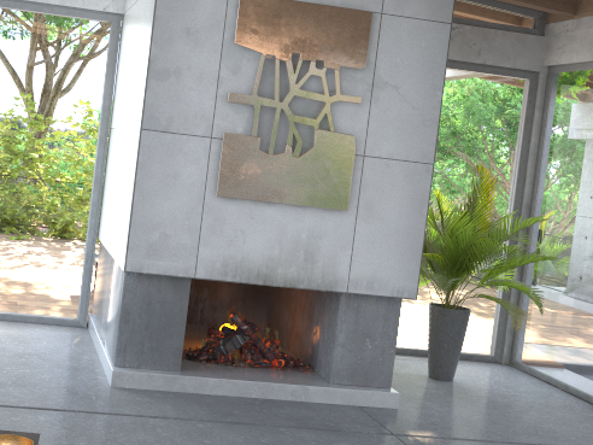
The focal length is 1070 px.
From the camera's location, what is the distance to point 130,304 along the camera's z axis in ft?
23.4

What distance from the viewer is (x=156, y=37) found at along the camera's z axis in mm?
6887

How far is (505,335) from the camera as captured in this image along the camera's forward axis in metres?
10.0

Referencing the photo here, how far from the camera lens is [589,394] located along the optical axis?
8764 millimetres

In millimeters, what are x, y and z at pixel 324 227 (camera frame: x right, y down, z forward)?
(188, 32, 7303)

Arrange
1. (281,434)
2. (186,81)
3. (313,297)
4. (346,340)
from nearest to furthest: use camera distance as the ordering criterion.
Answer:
(281,434), (186,81), (346,340), (313,297)

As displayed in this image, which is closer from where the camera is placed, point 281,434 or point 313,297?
point 281,434

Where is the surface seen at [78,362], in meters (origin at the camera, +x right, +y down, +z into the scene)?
(-1.57, 1.01, 7.62)

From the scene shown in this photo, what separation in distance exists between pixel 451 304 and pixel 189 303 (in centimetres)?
220

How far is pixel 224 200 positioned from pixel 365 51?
4.54 feet

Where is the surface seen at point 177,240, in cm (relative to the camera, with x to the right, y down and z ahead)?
(-79, 12, 705)

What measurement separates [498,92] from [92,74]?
3677 mm

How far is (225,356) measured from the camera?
769cm

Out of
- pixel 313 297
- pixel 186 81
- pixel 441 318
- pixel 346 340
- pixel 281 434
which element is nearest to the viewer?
pixel 281 434

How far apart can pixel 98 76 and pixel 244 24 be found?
2.34m

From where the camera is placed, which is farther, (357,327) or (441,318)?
(441,318)

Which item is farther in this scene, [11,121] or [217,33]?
[11,121]

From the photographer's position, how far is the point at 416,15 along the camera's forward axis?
7338mm

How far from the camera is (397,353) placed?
9795mm

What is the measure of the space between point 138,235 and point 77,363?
122 centimetres

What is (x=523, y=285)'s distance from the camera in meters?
8.93

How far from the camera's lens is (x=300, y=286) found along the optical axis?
7.30 metres

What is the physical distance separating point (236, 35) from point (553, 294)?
4.02m
